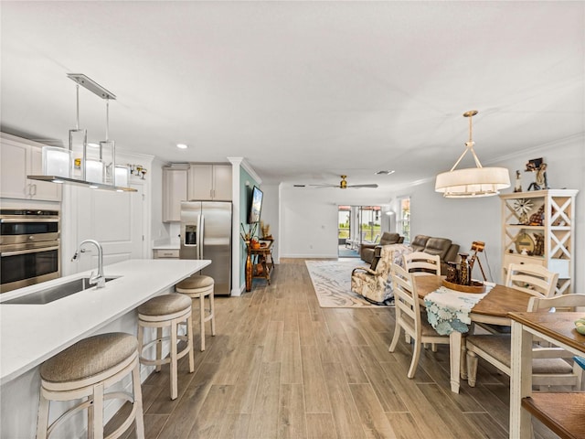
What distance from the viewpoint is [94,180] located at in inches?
76.4

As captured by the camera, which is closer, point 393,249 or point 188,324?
point 188,324

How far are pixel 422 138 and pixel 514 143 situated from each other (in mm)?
1408

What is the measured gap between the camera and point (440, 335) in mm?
2223

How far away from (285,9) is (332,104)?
109 centimetres

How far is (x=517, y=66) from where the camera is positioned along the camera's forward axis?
1.63m

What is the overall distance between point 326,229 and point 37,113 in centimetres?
745

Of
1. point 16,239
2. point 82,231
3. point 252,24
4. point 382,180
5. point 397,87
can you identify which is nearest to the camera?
point 252,24

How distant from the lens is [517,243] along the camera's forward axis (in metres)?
3.63

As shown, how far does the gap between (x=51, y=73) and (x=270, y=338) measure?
309 cm

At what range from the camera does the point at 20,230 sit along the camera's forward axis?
111 inches

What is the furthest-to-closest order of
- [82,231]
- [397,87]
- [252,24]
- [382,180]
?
1. [382,180]
2. [82,231]
3. [397,87]
4. [252,24]

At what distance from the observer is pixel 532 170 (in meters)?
3.59

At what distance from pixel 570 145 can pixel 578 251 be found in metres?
1.38

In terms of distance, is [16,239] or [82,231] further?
[82,231]

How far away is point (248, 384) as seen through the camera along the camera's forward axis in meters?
2.12

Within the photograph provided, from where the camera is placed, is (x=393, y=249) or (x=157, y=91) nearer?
(x=157, y=91)

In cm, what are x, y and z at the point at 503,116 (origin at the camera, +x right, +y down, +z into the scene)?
(210, -102, 245)

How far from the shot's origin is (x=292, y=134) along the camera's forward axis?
3039mm

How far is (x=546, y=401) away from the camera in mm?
1106

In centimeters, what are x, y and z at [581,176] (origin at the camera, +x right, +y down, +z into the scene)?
(370, -55, 314)

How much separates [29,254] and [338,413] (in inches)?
148

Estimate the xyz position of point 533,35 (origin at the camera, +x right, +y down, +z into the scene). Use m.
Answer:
(1.32, -1.01, 1.35)
